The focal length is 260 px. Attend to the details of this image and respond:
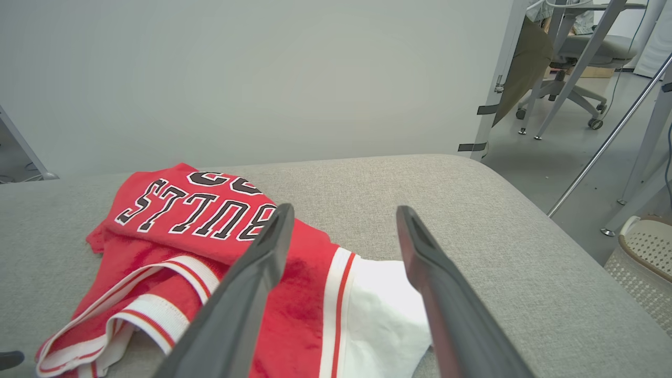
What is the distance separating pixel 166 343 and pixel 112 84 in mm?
653

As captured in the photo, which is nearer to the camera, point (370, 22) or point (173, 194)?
point (173, 194)

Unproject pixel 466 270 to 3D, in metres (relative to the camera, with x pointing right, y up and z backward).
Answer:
(0.127, -0.079, -0.246)

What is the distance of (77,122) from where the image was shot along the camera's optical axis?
615mm

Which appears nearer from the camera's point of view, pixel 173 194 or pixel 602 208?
pixel 173 194

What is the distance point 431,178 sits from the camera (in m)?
0.39

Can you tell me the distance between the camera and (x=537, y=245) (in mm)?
275

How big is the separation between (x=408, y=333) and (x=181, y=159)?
69.1 centimetres

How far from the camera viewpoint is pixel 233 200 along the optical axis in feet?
0.88

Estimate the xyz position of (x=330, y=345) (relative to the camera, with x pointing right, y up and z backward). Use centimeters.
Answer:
(-0.3, -11.1, -18.0)

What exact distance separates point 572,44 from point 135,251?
2.10m

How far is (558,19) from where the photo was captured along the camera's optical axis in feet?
3.56

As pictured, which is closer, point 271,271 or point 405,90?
point 271,271

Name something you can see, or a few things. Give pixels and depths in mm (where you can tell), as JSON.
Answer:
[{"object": "white perforated basket", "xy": [646, 251]}, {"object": "office chair", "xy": [577, 53]}, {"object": "white sleeve", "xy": [382, 299], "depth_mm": 178}, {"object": "garment", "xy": [199, 209], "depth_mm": 248}]

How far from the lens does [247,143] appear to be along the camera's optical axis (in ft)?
2.10

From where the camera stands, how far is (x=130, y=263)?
20.9 cm

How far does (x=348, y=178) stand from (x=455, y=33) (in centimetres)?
37.4

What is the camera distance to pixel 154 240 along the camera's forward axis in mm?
216
